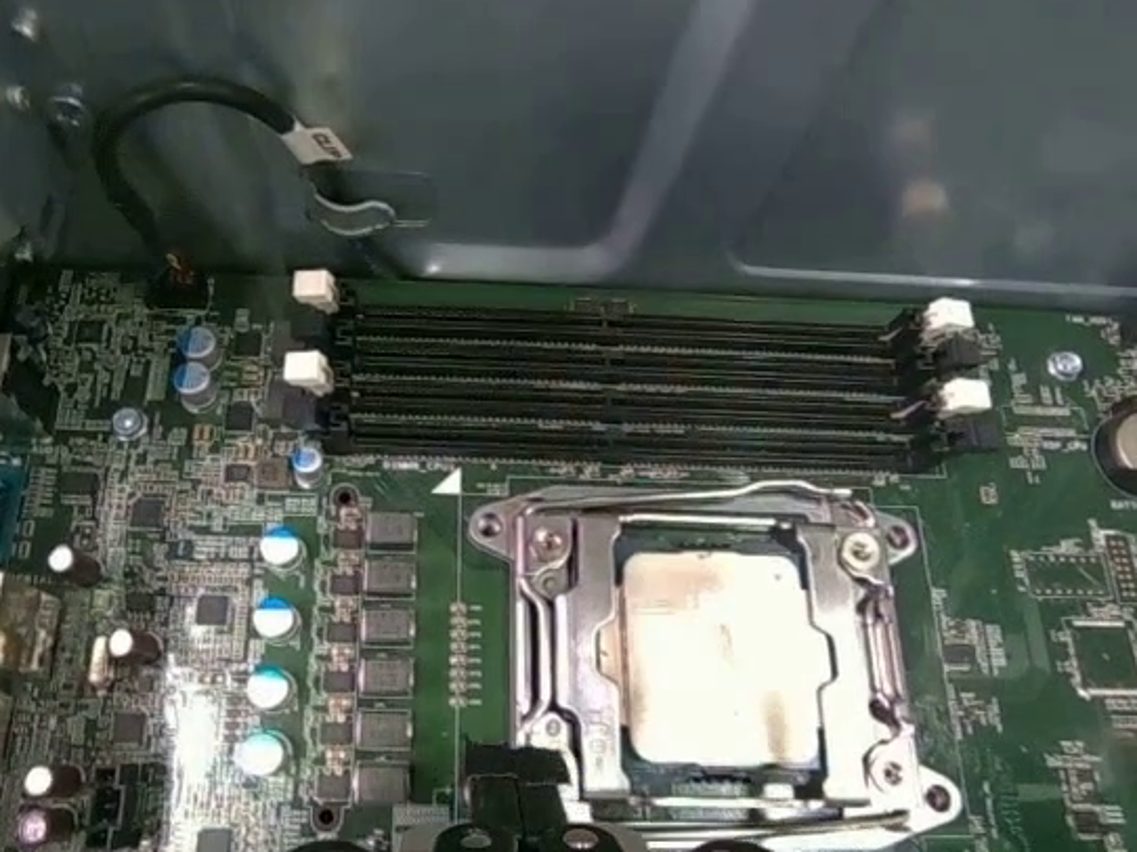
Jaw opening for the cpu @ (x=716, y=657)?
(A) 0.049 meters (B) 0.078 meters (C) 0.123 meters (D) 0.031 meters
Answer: A
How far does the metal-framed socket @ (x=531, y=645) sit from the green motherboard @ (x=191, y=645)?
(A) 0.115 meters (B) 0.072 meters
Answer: B
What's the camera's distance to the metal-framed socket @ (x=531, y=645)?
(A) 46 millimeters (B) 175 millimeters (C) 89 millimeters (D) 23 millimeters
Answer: B
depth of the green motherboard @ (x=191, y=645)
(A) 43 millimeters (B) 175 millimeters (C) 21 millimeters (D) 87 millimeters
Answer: B
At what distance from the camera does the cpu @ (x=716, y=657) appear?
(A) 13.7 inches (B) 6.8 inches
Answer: B
